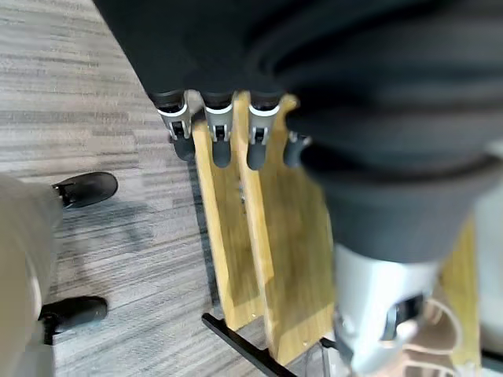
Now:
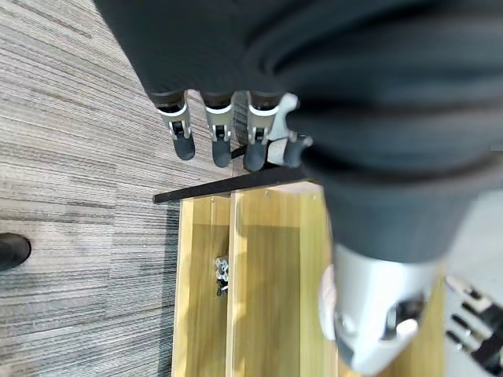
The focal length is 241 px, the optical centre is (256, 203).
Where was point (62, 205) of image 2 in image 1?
[92, 156]
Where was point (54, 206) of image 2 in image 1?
[86, 158]
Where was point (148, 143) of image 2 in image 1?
hidden
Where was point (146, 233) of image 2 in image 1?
[170, 171]
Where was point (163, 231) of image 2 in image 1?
[185, 168]
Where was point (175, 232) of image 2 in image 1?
[196, 167]
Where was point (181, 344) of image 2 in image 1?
[219, 257]
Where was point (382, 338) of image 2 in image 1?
on the gripper
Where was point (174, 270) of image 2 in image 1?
[202, 202]
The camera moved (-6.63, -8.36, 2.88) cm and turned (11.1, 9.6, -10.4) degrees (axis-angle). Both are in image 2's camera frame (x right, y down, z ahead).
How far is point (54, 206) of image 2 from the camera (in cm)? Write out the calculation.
Same point in image 1: (86, 158)
Lens distortion: small
Without the rotation = (86, 158) rotated by (-11.1, -9.6, 10.4) degrees = (33, 165)
Parallax in y = 165 - 206 = -41 px
Pixels from centre = 165 - 203 = -38 px
Depth = (focal length · move down - pixels from centre · move ahead) / parallax = (241 · (-8.36) - (-38) · 2.88) / (-41) = (-2014.76 - (-109.44)) / (-41) = -1905.32 / (-41) = 46.5 cm
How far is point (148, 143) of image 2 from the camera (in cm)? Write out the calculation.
Same point in image 1: hidden, so can't triangulate
Depth by eye ≈ 60.2 cm
